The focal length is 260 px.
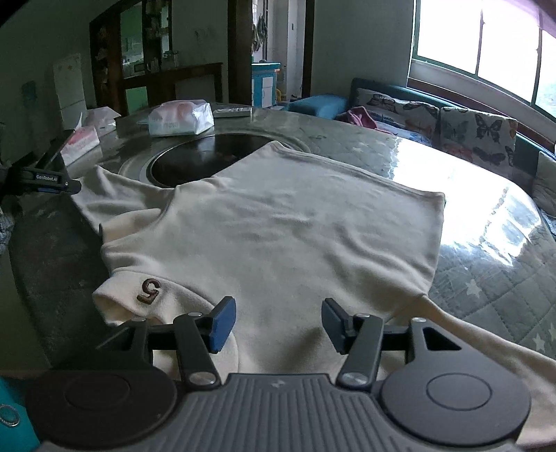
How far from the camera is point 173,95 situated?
2.313 m

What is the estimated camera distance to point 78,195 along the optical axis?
0.976 ft

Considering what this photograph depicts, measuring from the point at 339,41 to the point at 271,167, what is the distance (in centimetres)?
185.4

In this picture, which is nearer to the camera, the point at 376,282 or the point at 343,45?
the point at 376,282

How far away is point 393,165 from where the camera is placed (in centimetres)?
38.6

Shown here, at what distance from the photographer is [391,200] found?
0.291 meters

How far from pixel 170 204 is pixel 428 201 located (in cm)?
31.0

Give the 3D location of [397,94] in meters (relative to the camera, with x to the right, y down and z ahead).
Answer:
(0.830, -1.024, 1.461)

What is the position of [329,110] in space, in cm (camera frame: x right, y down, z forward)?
(30.2, -76.1, 135.5)

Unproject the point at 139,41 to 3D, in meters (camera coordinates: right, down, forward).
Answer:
(-2.329, -3.352, 2.890)

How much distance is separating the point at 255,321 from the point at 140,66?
482.3cm

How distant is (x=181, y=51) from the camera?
2.034m

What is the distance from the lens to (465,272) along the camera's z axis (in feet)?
0.684

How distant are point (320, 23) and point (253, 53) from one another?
1.794 meters

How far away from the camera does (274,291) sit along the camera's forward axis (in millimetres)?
186

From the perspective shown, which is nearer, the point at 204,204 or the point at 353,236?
the point at 353,236

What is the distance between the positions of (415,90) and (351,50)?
0.556m

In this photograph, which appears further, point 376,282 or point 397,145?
point 397,145

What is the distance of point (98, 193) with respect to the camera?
300 mm

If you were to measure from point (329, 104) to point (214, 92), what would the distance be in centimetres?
140.7

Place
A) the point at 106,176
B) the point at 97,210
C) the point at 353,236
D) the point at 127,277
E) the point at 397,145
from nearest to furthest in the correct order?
the point at 127,277
the point at 353,236
the point at 97,210
the point at 106,176
the point at 397,145

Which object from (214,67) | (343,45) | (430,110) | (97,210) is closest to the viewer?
(97,210)

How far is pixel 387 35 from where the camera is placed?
4.243ft
